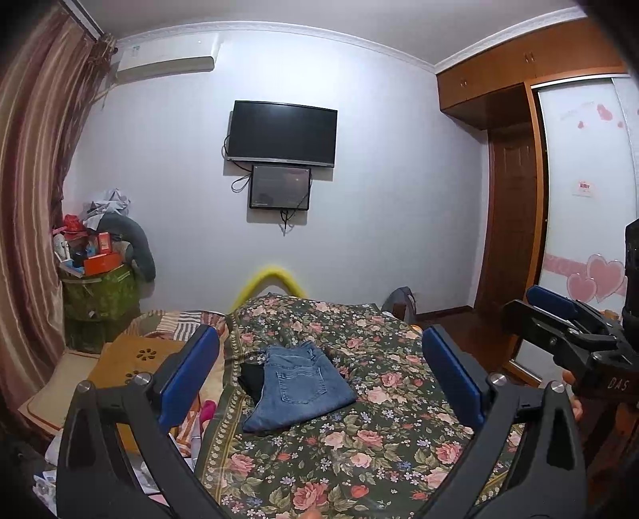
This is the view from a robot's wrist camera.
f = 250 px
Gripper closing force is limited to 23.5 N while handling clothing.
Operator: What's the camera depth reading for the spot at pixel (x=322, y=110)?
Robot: 1.52 m
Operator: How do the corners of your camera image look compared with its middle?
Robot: Darker than the middle
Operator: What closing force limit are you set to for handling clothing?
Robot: 23.5 N
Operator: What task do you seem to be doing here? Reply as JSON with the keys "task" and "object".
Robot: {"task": "folding clothes on a bed", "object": "denim garment"}
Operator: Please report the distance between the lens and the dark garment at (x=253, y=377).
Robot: 0.60 m
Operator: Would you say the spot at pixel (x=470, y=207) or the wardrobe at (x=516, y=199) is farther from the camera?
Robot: The spot at pixel (x=470, y=207)
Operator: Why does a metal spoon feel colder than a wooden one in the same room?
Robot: Metal conducts heat away from the hand faster than wood does.
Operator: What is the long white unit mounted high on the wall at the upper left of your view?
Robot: It is an air conditioner.
